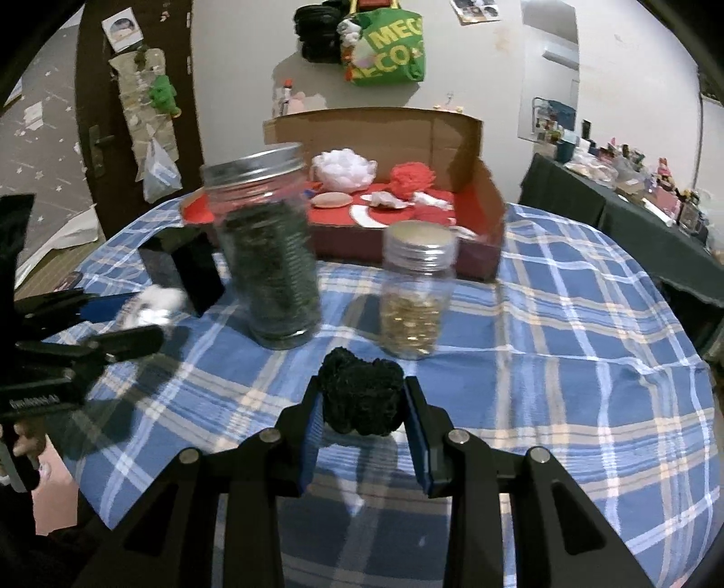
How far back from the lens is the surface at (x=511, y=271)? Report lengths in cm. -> 25.1cm.
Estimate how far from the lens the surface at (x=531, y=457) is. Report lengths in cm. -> 6.2cm.
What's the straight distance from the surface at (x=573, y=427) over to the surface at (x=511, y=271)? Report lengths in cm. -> 17.2cm.
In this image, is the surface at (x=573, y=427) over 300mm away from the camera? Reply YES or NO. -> NO.
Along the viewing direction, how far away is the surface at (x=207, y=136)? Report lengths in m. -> 1.224m.
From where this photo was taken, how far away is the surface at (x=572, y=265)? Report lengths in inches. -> 10.1in.
